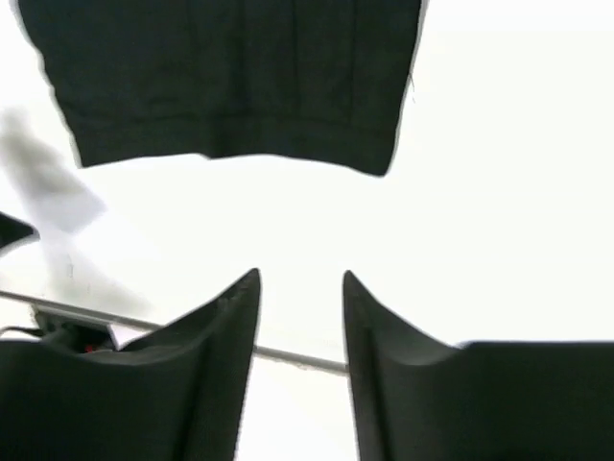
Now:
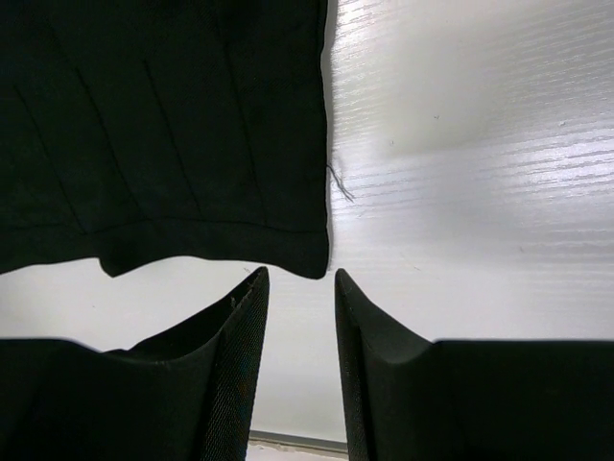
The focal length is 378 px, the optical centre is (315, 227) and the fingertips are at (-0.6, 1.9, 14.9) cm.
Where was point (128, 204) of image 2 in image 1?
[242, 97]
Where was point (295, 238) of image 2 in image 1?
[368, 138]
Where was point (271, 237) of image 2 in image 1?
[350, 137]
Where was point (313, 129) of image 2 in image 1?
[405, 41]
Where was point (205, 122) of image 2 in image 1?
[325, 29]
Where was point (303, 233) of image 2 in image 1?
[376, 136]
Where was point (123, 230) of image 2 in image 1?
[230, 122]
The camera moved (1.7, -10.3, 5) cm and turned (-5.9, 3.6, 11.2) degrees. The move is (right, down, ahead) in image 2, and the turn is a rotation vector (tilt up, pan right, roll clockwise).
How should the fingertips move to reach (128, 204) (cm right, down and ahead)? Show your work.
In image 1: (242, 97)
Lens distortion: small
With the camera's turn undone = (242, 97) rotated by (5.9, -3.6, -11.2) degrees = (184, 70)
Shift in y = 70 - 204 = -134 px
Pixels from centre = 70 - 227 = -157 px
Depth = (focal length * move down - pixels from centre * move ahead) / shift = (378 * (-10.3) - (-157) * 5) / (-134) = (-3893.4 - (-785)) / (-134) = -3108.4 / (-134) = 23.2 cm
Right of the camera: about -11.7 cm
Down from the camera: about -1.5 cm
From the fingertips = (right, down, depth) - fingertips = (-11.7, -1.5, 23.2) - (-0.6, 1.9, 14.9) = (-11.1, -3.4, 8.3) cm
Between the fingers? no
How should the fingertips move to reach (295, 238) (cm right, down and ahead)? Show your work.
In image 1: (368, 138)
Lens distortion: small
With the camera's turn undone = (368, 138) rotated by (5.9, -3.6, -11.2) degrees = (323, 90)
Shift in y = 90 - 238 = -148 px
Pixels from centre = 90 - 227 = -137 px
Depth = (focal length * move down - pixels from centre * move ahead) / shift = (378 * (-10.3) - (-137) * 5) / (-148) = (-3893.4 - (-685)) / (-148) = -3208.4 / (-148) = 21.7 cm
Right of the camera = (x - centre x) * depth / focal length = (295 - 315) * 21.7 / 378 = -1.1 cm
Down from the camera = (y - centre y) * depth / focal length = (238 - 227) * 21.7 / 378 = 0.6 cm
From the fingertips = (right, down, depth) - fingertips = (-1.1, 0.6, 21.7) - (-0.6, 1.9, 14.9) = (-0.5, -1.3, 6.8) cm
Between the fingers? no
